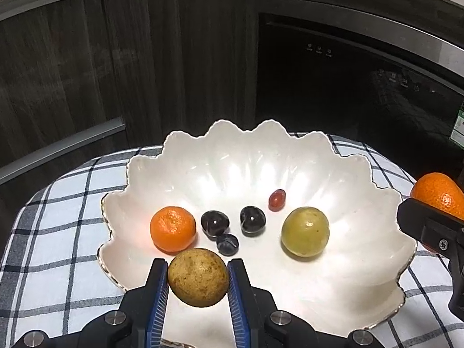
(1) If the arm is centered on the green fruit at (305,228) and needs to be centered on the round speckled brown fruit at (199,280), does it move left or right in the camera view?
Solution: left
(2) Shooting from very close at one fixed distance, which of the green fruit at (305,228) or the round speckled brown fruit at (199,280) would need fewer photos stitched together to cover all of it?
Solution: the round speckled brown fruit
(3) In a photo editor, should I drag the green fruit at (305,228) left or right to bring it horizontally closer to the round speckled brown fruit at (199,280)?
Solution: left
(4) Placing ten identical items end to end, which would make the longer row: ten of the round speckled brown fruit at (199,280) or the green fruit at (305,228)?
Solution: the green fruit
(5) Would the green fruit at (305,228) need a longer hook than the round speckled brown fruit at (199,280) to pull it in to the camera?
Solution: yes
